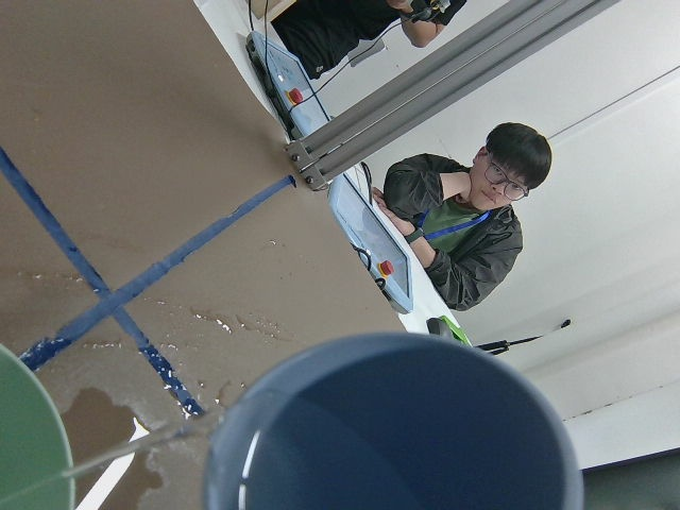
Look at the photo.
Pixel (68,189) sits 30 cm from the camera.
In this image, the depth of pixel (363,305) is roughly 61 cm.
distance from pixel (363,305) to pixel (483,217) is roughly 97 cm
The depth at pixel (371,114) is 58 cm.
Pixel (304,256) and pixel (211,380) differ in depth, and the closer of them is pixel (211,380).
